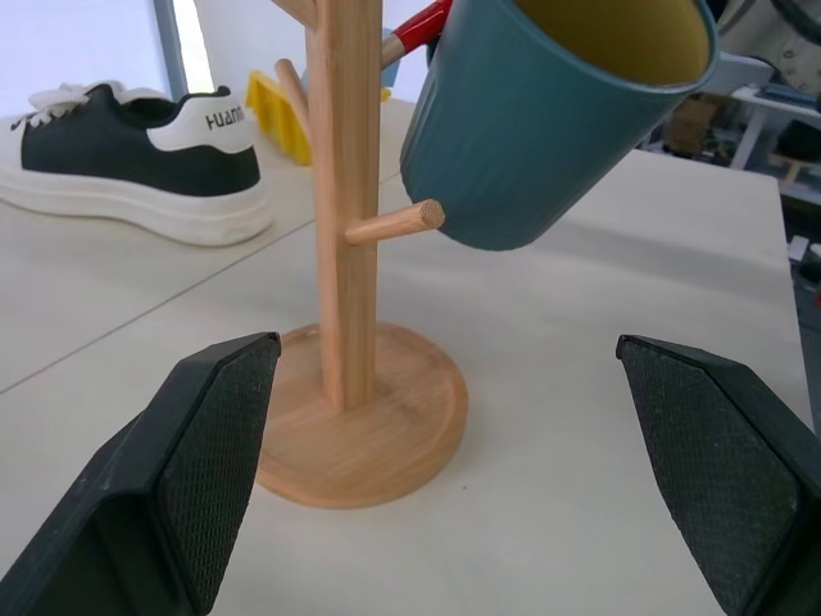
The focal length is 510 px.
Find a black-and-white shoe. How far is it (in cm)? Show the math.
Location: (130, 154)
Endpoints: (134, 223), (140, 88)
Span in the image = √((140 - 134)² + (223 - 88)²) = 135 px
Actual span ≈ 10.2 cm
Distance from the camera = focal length × actual span / span in the image = 510 × 10.2 / 135 = 38.5 cm
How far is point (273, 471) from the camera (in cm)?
22.7
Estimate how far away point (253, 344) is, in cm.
9.1
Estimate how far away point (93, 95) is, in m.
0.367
